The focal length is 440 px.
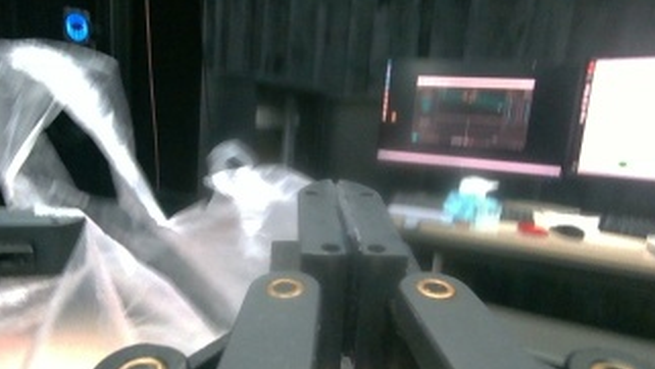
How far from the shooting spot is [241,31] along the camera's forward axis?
2.027 m

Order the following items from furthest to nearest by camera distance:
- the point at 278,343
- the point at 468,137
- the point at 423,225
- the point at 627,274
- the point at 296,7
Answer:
1. the point at 296,7
2. the point at 468,137
3. the point at 423,225
4. the point at 627,274
5. the point at 278,343

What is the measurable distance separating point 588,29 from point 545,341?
1.051 meters

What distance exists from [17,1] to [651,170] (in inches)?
70.70

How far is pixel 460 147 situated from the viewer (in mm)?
1489

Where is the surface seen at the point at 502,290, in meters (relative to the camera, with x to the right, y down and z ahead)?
(0.622, 0.380, 1.599)

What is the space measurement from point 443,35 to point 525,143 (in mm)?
575

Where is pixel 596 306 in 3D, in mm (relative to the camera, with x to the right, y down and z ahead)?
(907, 416, 1529)

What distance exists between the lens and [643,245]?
1112 mm

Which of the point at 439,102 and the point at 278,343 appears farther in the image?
the point at 439,102

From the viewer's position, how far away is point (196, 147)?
146.6 cm

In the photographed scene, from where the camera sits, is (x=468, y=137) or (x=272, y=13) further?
(x=272, y=13)

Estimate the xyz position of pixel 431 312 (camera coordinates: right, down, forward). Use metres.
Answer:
(0.016, 0.020, 0.068)

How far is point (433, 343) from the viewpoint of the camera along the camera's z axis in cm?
6.1

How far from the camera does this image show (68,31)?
51.96 inches

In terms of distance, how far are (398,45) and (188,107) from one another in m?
0.867

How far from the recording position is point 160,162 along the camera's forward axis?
4.776 feet

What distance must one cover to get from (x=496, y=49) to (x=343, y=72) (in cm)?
59.1

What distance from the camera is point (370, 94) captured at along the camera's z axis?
1868 millimetres

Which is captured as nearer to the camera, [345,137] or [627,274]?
[627,274]

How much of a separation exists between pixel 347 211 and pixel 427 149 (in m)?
1.472

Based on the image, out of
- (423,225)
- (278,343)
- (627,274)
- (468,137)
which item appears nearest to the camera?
(278,343)

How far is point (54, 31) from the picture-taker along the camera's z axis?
1.293m
